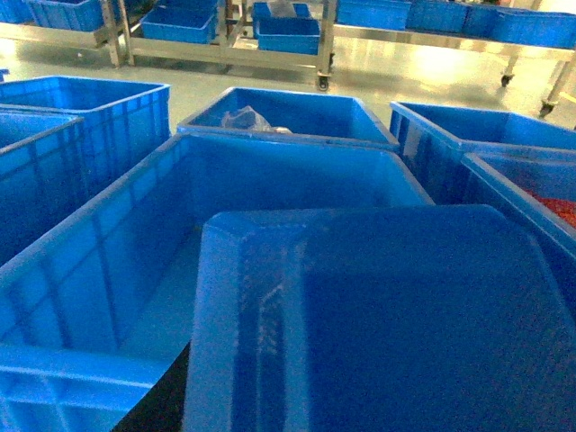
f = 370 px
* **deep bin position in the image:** <118, 271>
